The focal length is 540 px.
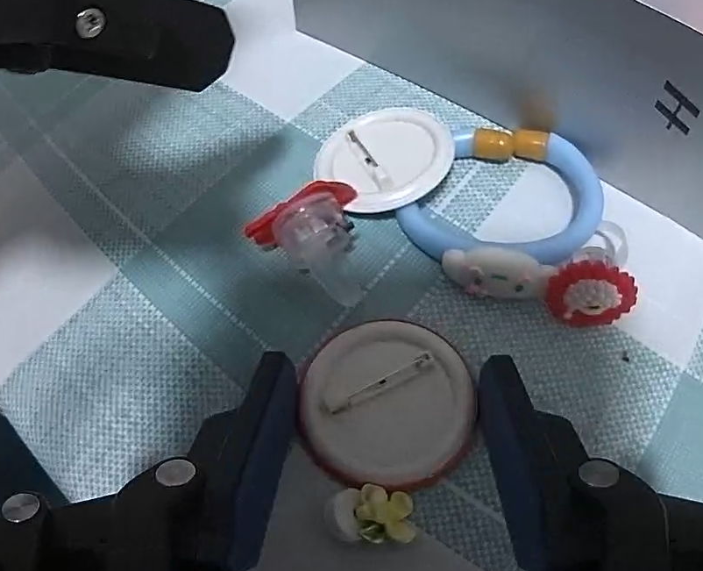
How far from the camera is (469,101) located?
165mm

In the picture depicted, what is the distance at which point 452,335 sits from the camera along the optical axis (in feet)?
0.435

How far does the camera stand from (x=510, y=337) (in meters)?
0.131

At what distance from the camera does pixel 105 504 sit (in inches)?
3.07

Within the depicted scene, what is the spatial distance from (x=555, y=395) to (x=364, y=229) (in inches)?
2.64

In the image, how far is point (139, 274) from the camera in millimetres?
144

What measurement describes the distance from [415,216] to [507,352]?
42 mm

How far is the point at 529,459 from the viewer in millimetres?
82

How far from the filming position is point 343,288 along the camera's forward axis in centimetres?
14.0

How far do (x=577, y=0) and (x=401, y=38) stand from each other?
64mm

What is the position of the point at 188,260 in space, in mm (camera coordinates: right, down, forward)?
(-45, -6, 146)

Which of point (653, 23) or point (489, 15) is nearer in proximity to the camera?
point (653, 23)

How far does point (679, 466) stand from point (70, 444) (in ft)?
0.498

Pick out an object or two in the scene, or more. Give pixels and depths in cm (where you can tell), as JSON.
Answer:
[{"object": "checked tablecloth", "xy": [131, 287], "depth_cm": 14.2}, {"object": "red-rimmed pin badge", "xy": [387, 423], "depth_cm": 12.0}, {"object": "red clip", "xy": [302, 225], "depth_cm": 12.9}, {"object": "blue bracelet", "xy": [587, 199]}, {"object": "red lion charm", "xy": [592, 296], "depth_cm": 12.1}, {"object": "white badge", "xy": [386, 160], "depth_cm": 15.1}]

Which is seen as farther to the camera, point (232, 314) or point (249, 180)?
point (249, 180)

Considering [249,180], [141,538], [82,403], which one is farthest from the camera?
[249,180]

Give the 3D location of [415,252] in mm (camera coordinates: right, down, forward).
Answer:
(17, -9, 144)

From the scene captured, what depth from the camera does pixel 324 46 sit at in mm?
186
